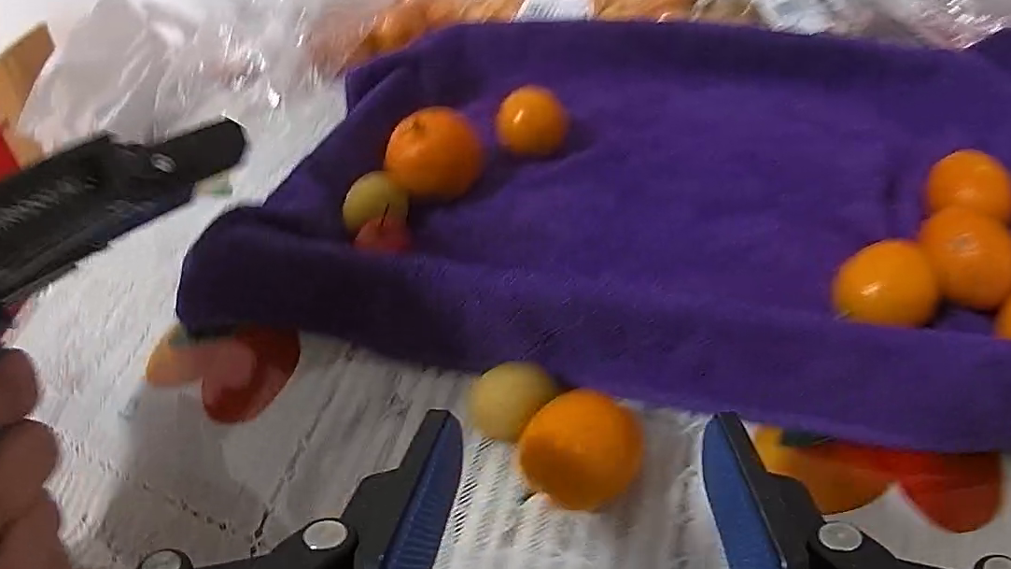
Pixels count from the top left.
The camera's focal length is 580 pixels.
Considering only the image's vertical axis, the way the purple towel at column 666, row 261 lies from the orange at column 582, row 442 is up.
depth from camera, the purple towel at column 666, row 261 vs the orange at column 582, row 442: farther
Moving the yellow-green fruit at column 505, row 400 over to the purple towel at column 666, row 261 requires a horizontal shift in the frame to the right.
